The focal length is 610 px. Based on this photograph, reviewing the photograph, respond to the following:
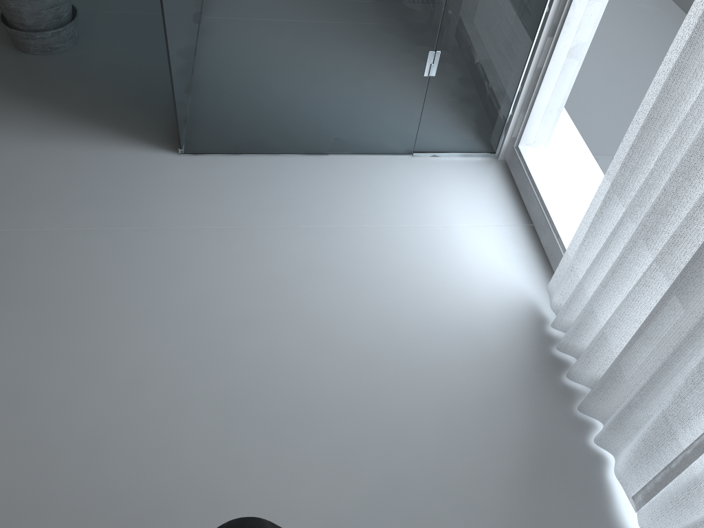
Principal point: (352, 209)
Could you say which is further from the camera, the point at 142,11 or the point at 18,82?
the point at 142,11

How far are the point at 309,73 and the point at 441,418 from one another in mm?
1124

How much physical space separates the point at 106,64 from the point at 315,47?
1.08 m

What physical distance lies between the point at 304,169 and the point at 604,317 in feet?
3.63

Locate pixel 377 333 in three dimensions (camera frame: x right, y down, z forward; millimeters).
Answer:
(70, 348, 1705)

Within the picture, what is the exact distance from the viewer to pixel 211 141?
2.12 m

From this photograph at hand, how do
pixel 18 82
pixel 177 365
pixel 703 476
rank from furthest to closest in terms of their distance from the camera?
pixel 18 82
pixel 177 365
pixel 703 476

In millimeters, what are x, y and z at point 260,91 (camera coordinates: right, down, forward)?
(-303, -389, 2002)

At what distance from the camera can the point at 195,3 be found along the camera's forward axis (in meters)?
1.76

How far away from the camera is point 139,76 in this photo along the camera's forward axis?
8.08 feet

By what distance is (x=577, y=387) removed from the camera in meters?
1.65

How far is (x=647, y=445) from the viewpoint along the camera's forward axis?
133 cm

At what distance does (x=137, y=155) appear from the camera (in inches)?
83.9

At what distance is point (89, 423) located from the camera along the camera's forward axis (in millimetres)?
1446

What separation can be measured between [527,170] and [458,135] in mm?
280

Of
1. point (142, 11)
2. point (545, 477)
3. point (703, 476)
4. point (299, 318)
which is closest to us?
point (703, 476)

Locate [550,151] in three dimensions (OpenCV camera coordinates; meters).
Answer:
(0.67, -0.20, 2.06)

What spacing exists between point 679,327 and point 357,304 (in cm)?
84

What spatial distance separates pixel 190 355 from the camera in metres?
1.60

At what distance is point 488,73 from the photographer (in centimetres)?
205

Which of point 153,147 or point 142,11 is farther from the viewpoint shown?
point 142,11

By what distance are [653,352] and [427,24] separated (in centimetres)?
114

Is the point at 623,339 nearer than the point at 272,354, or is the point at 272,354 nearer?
the point at 623,339
